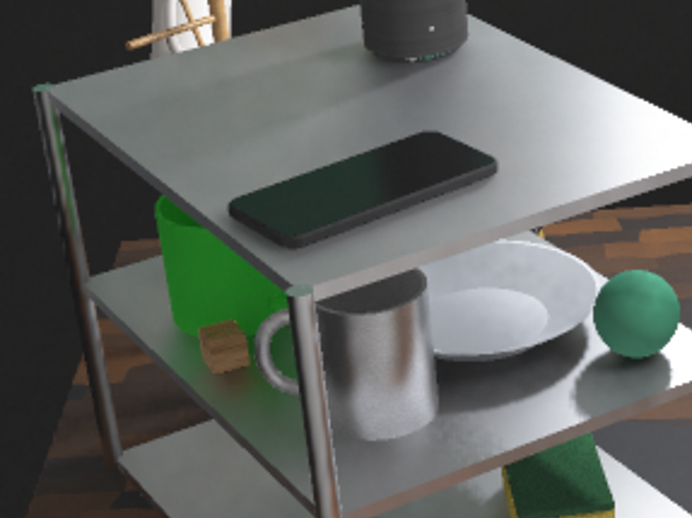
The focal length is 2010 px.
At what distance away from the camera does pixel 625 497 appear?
1426 mm

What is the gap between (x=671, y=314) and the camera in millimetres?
1276

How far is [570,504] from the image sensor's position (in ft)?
4.44

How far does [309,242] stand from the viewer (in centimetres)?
115.2

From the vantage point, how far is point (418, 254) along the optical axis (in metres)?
1.13

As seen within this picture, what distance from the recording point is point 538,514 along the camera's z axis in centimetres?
134.9

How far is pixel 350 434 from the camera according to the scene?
1.25m
